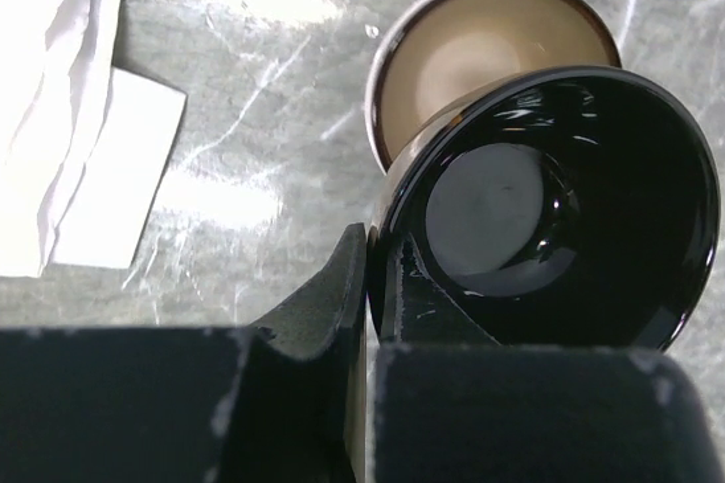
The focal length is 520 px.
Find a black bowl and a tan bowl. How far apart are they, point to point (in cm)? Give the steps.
Black bowl: pixel (551, 209), depth: about 19.6 cm
Tan bowl: pixel (483, 31), depth: about 20.5 cm
Difference in the image plane: about 7.4 cm
Depth difference = 20.5 - 19.6 = 0.9 cm
Distance = sqrt(difference in the image plane^2 + depth difference^2) = sqrt(7.4^2 + 0.9^2) = 7.5 cm
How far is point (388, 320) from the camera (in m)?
0.084
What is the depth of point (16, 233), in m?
0.256
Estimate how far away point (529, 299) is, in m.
0.193
